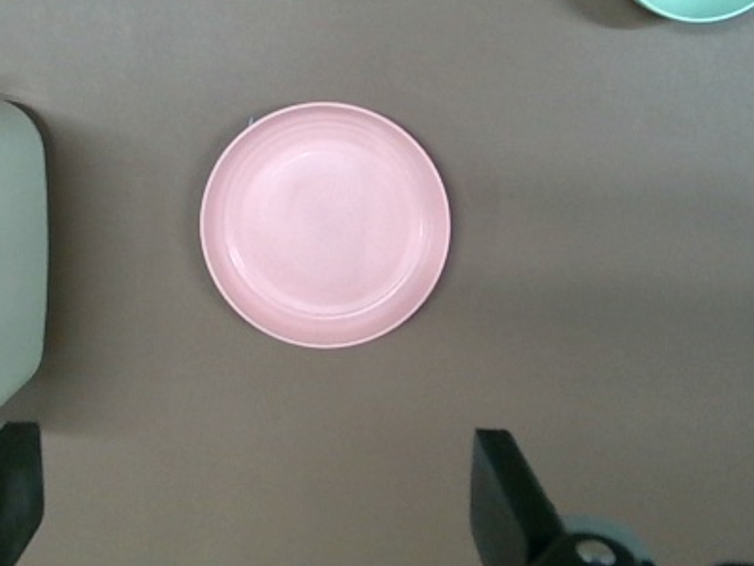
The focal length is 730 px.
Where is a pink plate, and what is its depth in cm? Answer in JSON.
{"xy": [327, 223], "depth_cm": 60.4}
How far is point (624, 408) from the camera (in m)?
0.612
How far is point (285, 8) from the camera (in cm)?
58.0
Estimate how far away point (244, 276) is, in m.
0.607
